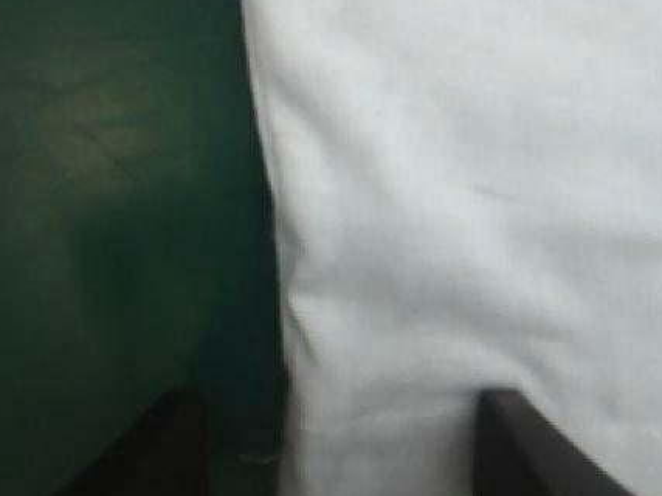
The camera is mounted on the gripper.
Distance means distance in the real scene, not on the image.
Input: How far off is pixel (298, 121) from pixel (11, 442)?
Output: 0.073 meters
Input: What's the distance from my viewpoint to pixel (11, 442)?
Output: 0.129 meters
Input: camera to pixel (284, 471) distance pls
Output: 0.124 meters
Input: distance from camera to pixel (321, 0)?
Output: 0.100 meters
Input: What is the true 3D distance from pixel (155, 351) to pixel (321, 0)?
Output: 0.058 meters
